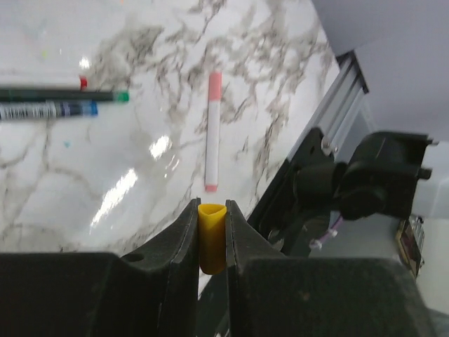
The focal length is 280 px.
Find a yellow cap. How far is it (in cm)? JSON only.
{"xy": [212, 242], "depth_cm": 11.9}
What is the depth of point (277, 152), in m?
0.357
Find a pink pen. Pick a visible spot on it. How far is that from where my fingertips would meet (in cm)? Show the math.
Where the fingertips would meet: pixel (214, 206), depth ≈ 14.9 cm
Pink pen: pixel (212, 129), depth ≈ 28.3 cm
Ahead = object depth − fingertip depth = 28.3 − 14.9 = 13.4 cm
Right of the fingertips ≈ -0.8 cm
Down from the fingertips ≈ -6.2 cm
Total distance = √(ahead² + right² + down²) = √(13.4² + (-0.8)² + (-6.2)²) = 14.8 cm
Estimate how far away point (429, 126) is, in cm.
54.3
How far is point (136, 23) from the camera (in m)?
0.235
